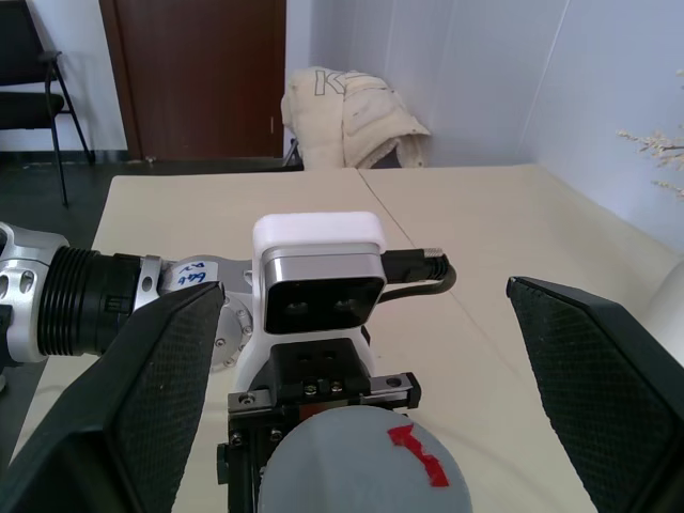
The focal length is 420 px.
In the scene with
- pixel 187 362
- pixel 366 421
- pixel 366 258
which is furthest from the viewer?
pixel 366 258

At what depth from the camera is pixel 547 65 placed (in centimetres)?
79.9

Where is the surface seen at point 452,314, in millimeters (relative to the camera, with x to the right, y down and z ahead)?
(122, 68, 450)

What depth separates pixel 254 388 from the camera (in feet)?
0.572

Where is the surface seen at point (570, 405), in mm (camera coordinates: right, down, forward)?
(43, 29, 77)

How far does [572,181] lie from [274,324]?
0.792 m

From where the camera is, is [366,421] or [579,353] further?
[366,421]

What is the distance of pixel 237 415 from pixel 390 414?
0.212 feet

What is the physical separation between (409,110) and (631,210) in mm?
765

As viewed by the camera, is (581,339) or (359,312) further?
(359,312)

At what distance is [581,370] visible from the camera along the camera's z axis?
0.242 ft

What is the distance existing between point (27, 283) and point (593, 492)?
21.7cm

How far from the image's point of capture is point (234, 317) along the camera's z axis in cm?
21.6

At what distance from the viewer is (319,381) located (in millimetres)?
154

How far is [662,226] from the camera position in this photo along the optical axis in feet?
2.082

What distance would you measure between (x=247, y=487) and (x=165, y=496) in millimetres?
80

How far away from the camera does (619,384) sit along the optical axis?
65mm

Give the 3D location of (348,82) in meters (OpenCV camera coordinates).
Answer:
(0.032, -0.506, 1.270)

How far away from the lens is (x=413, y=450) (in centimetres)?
10.1

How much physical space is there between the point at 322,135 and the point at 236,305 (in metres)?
1.100

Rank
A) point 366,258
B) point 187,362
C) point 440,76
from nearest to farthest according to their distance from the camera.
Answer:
point 187,362, point 366,258, point 440,76

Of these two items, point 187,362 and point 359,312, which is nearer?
point 187,362

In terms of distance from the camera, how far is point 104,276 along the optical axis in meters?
0.201
